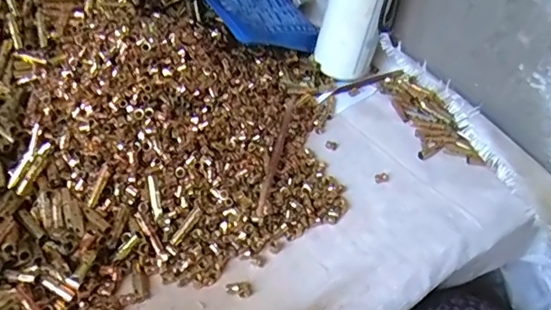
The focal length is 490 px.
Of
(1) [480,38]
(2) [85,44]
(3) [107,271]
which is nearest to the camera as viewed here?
(3) [107,271]

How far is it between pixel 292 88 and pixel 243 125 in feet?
0.360

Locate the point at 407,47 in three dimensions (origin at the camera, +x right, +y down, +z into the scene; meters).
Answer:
(0.159, -0.130, 0.592)

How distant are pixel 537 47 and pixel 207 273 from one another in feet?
1.279

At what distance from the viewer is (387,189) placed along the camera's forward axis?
50.8 centimetres

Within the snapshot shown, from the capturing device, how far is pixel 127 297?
405mm

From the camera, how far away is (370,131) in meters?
0.573

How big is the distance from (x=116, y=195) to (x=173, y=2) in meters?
0.261

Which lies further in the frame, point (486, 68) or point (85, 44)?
point (486, 68)

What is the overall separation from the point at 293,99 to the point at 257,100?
53 mm

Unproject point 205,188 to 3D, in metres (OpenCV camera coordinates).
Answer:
(-0.066, 0.031, 0.458)

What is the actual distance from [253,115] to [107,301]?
0.764 feet

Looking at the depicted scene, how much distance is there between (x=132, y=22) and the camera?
49.5 cm

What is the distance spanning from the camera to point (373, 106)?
1.975 feet

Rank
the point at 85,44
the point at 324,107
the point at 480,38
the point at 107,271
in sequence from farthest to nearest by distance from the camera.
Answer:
the point at 324,107, the point at 480,38, the point at 85,44, the point at 107,271

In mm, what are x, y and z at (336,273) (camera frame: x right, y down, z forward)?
(54, 104, 431)

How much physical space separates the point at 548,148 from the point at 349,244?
10.20 inches

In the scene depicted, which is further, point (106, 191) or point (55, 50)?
point (55, 50)

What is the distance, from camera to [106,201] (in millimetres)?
437

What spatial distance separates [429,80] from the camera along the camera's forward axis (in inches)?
22.07

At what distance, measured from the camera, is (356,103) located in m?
0.599

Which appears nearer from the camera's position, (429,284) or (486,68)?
(429,284)

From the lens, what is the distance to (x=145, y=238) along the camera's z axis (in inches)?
16.81
